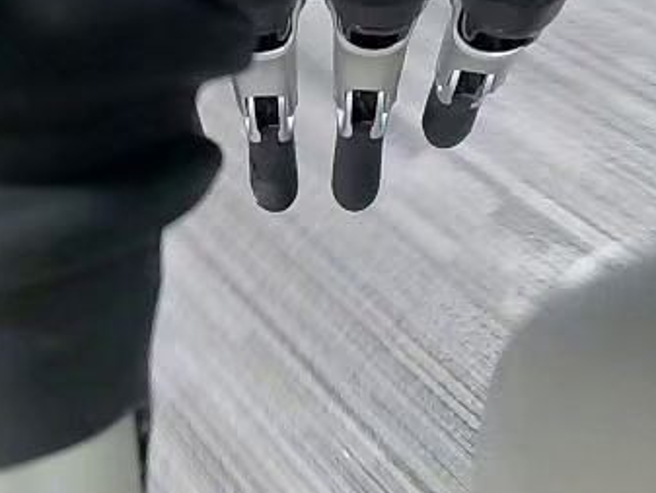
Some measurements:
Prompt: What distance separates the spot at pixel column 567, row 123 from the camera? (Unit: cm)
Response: 58.5 cm

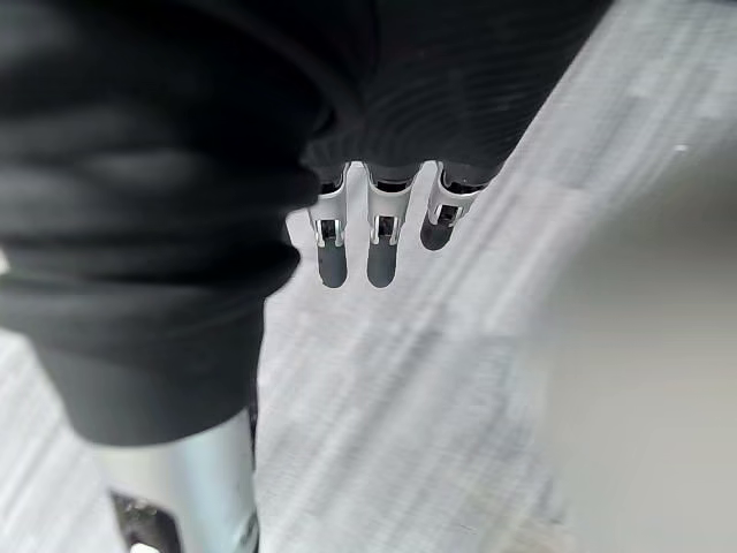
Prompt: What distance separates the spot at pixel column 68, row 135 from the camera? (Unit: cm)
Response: 3.8 cm

